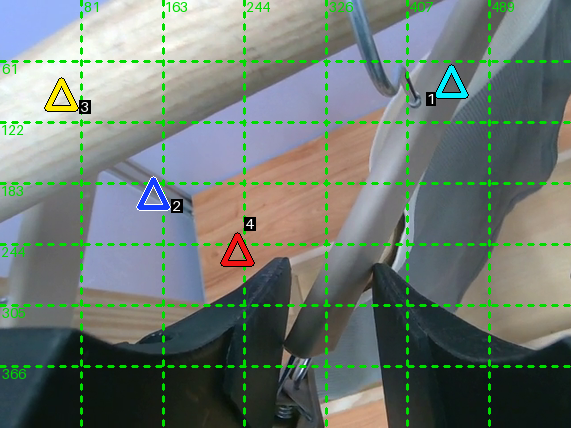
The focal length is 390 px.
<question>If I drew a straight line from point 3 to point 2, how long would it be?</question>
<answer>Looks like 71.4 cm.</answer>
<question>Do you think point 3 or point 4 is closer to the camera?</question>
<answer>Looks like point 3.</answer>
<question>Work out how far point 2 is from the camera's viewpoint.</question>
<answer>76.2 cm.</answer>
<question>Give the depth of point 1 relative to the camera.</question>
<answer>That's 11.3 cm.</answer>
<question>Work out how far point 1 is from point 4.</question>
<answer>It's about 65.0 cm.</answer>
